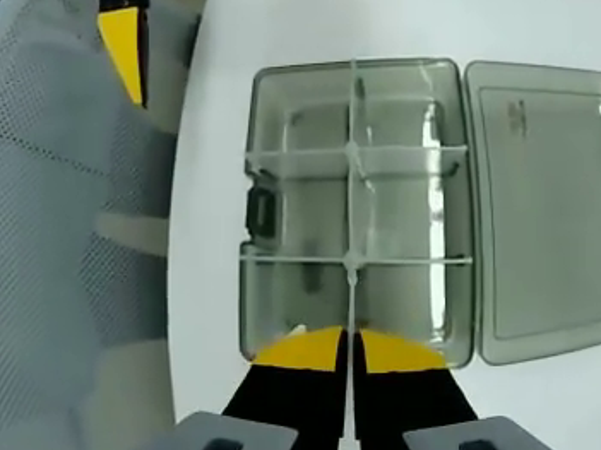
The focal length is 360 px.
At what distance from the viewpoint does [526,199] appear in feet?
0.54

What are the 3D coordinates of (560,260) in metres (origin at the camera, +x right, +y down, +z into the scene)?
(0.138, 0.025, 0.159)

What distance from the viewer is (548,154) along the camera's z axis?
165 mm

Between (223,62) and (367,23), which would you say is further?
(223,62)

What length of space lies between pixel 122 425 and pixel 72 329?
0.08 metres

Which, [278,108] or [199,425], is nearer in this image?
[199,425]

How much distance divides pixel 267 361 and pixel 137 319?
22.9 centimetres

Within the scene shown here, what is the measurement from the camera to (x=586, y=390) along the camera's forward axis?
0.540 feet

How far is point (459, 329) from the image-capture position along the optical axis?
0.17 meters

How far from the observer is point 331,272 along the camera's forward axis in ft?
0.71

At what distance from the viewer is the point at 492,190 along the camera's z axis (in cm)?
17.0

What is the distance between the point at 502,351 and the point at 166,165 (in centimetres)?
28.3

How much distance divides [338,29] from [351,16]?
1.6 centimetres

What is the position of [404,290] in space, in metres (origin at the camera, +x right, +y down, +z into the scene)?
(0.060, 0.039, 0.204)

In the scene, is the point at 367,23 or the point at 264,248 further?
the point at 367,23

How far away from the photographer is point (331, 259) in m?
0.21

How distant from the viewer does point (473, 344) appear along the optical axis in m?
0.15

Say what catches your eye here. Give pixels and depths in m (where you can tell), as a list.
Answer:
- tray [252,264]: 0.184 m
- thin clear divider [358,118]
- mesh chair [57,213]
